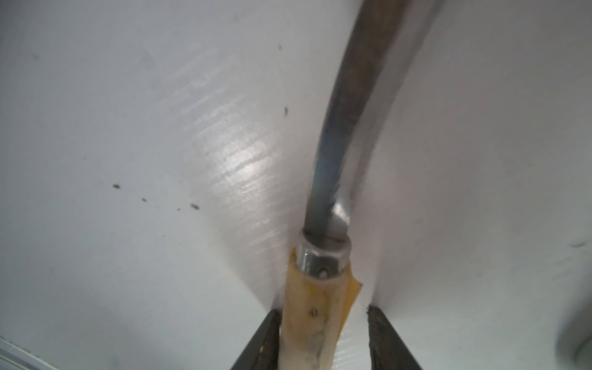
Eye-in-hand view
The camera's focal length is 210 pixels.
What is the distance between the spot at pixel column 460, row 228 and the spot at pixel column 232, row 309, measured point to point (centimeters)? A rough figure will do.
Answer:
10
What's the depth to the spot at pixel column 184, row 153 (centimeters)? A rough figure will do.
Answer:
6
At what distance from the camera does the spot at pixel column 211, row 126 appear (centimeters)? A rough figure will do.
Answer:
6
camera-to-spot at pixel column 232, row 309 minus camera-to-spot at pixel column 107, row 162 (centimeters)? A rough figure will do.
Answer:
3
Distance of the spot at pixel column 428, row 245 from the lens (centimeters)? A rough figure will do.
Answer:
8
depth of the spot at pixel column 242, row 272
In centimeters, please. A rough figure will do.
Answer:
9
